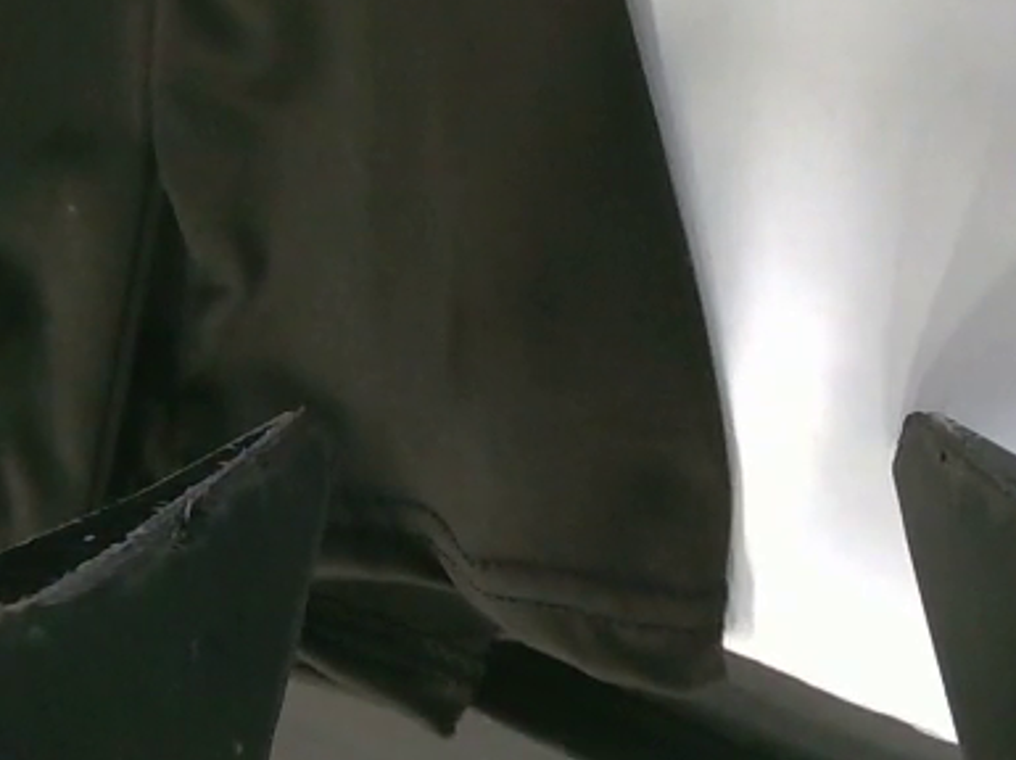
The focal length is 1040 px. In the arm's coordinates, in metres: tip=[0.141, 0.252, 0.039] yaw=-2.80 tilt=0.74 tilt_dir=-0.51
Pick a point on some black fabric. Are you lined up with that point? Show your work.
Black fabric: pixel (204, 104)
Going straight down, the gripper lands at: (683, 384)
Offset right in the image ≈ -0.091 m
Offset up in the image ≈ 0.041 m
Image right, in the arm's axes = (cos(yaw), sin(yaw)) = (cos(-2.80), sin(-2.80)) = (-0.942, -0.335)
Image up, in the arm's axes = (-sin(yaw), cos(yaw)) = (0.335, -0.942)
Move = offset right × image right + offset up × image up = -0.091 × (-0.942, -0.335) + 0.041 × (0.335, -0.942) = (0.099, -0.008) m
New position = tip + move = (0.141, 0.252) + (0.099, -0.008) = (0.240, 0.244) m
Distance to move = √(0.099² + (-0.008)²) = 0.099 m
Lined up (within 0.02 m)? 0.099 ≥ 0.02, so no
